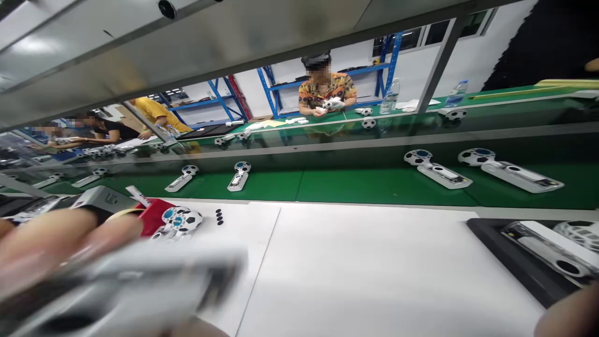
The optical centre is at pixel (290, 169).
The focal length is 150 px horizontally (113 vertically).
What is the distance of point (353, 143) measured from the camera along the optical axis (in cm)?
116.2

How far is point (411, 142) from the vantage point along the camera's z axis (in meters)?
0.92

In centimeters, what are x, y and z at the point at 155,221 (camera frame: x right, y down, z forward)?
(-37.2, 19.1, 40.6)

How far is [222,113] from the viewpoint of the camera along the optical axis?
12.232ft

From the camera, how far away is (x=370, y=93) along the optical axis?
2917 millimetres

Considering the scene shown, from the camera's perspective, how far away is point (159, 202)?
0.43m

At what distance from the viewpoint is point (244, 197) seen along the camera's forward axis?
0.54 m

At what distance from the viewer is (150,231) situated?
0.39 m

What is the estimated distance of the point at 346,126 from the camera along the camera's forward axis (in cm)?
130.4

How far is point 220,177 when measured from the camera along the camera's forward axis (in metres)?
0.71

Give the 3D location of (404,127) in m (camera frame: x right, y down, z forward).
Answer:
(0.778, -0.380, 0.999)
